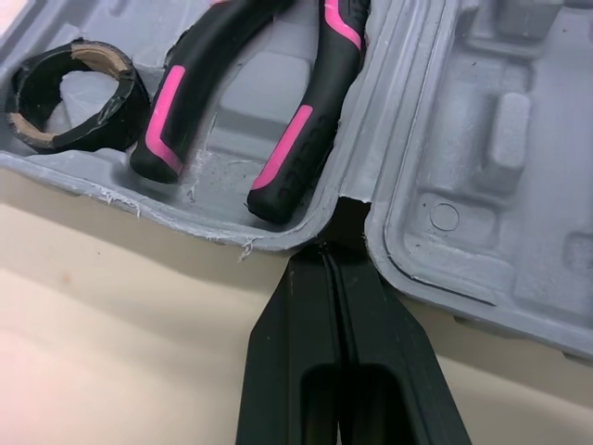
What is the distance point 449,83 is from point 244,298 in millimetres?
89

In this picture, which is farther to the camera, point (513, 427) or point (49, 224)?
point (49, 224)

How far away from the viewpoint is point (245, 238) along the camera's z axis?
8.6cm

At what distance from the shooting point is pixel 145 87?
11.7 cm

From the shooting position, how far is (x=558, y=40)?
4.44 inches

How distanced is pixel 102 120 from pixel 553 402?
0.140 m

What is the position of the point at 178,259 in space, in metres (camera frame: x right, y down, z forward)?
(-0.036, 0.011, 0.110)

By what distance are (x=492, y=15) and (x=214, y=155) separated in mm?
99

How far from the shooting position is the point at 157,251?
111 millimetres

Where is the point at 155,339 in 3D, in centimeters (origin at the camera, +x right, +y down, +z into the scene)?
(-4.1, 3.4, 10.4)

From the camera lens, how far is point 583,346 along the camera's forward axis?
7.4 centimetres

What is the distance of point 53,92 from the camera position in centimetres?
11.7

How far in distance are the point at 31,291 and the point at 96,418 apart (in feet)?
0.152

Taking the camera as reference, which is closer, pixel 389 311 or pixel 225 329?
pixel 389 311

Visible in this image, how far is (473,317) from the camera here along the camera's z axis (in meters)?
0.077

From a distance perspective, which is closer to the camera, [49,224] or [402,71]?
[402,71]

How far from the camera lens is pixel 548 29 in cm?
11.1

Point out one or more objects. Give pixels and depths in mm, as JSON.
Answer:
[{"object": "black tape roll", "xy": [71, 93], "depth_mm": 115}]
